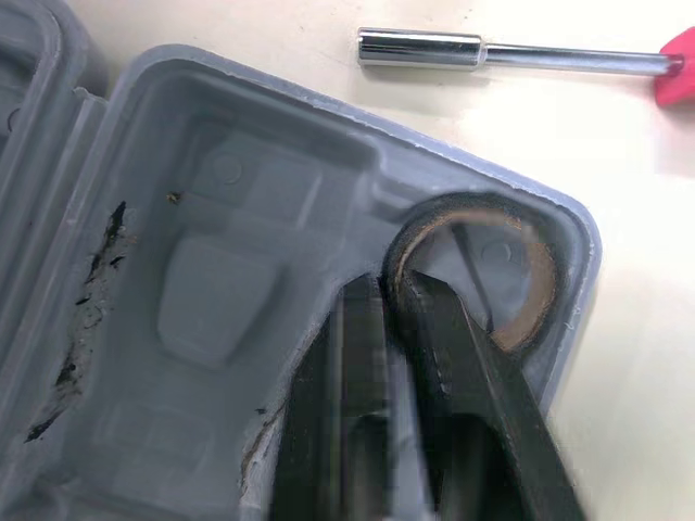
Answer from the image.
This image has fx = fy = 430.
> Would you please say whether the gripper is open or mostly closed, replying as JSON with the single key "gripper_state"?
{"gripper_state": "mostly closed"}
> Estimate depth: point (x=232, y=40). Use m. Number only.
0.11
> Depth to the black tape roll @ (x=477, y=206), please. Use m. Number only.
0.09
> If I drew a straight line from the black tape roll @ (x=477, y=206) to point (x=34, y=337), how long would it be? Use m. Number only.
0.10
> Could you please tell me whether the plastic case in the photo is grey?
Yes, the plastic case is grey.
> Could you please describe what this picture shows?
A dark gripper reaches into a grey plastic case around the edge of a black ring that looks like a roll of tape, while a metal-shafted tool with a red handle lies on the pale surface nearby.
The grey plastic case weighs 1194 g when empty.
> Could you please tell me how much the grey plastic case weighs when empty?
1194 g
